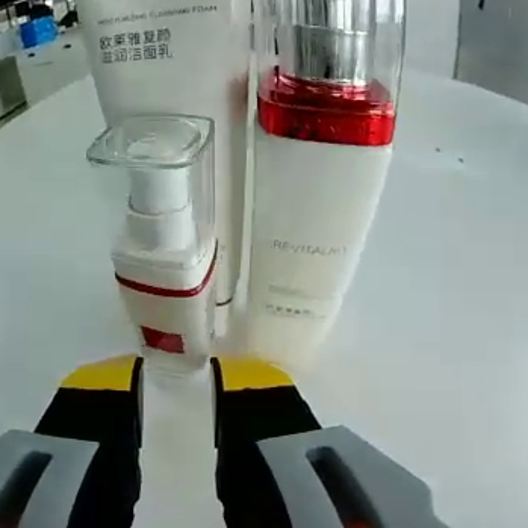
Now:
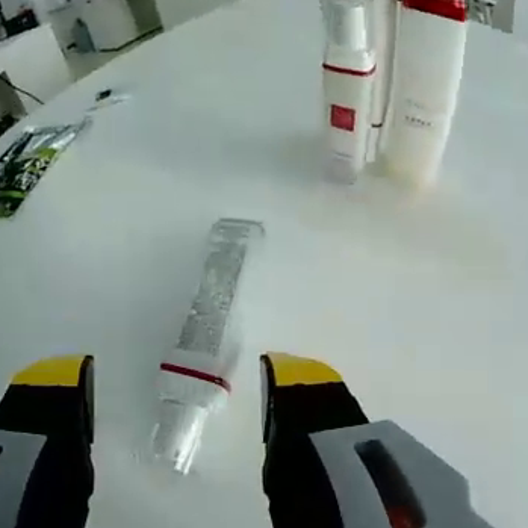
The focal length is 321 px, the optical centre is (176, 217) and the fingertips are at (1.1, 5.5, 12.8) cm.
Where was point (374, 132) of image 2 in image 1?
[221, 310]
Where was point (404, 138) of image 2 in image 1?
[269, 327]
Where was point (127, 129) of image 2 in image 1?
out of view
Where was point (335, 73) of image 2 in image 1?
[141, 292]
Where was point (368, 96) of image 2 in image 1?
[203, 308]
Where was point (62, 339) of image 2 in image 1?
out of view
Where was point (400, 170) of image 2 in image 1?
[267, 355]
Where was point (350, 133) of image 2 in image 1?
[178, 354]
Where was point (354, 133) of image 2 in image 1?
[186, 351]
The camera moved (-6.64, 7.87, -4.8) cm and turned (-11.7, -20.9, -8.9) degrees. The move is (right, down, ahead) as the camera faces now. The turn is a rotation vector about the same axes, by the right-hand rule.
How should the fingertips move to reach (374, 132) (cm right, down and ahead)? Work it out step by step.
Same point in image 1: (221, 310)
Lens distortion: too large to triangulate
Estimated depth ≈ 18.0 cm
Right of the camera ≈ 13.3 cm
Down from the camera ≈ -5.7 cm
From the fingertips = (right, down, depth) - fingertips = (13.3, -5.7, 18.0) - (1.1, 5.5, 12.8) = (12.2, -11.2, 5.2) cm
Would the fingertips close on that exact spot? no
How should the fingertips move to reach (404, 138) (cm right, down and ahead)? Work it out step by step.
Same point in image 1: (269, 327)
Lens distortion: too large to triangulate
Estimated depth ≈ 15.7 cm
Right of the camera ≈ 14.1 cm
Down from the camera ≈ -4.9 cm
From the fingertips = (right, down, depth) - fingertips = (14.1, -4.9, 15.7) - (1.1, 5.5, 12.8) = (13.0, -10.4, 2.9) cm
Would the fingertips close on that exact spot? no
